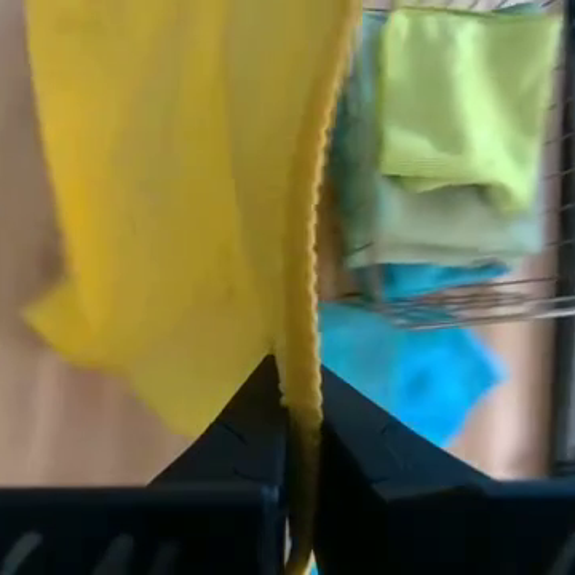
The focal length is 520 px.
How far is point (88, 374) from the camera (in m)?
0.39
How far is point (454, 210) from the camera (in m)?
0.41
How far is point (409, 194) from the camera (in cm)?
40.4
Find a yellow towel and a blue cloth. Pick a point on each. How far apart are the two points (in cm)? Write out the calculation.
Yellow towel: pixel (467, 61), depth ≈ 40.1 cm
Blue cloth: pixel (424, 372), depth ≈ 42.9 cm
Difference across the image ≈ 24.8 cm
Depth difference = 42.9 − 40.1 = 2.8 cm
Distance = √(difference across the image² + depth difference²) = √(24.8² + 2.8²) = 25.0 cm
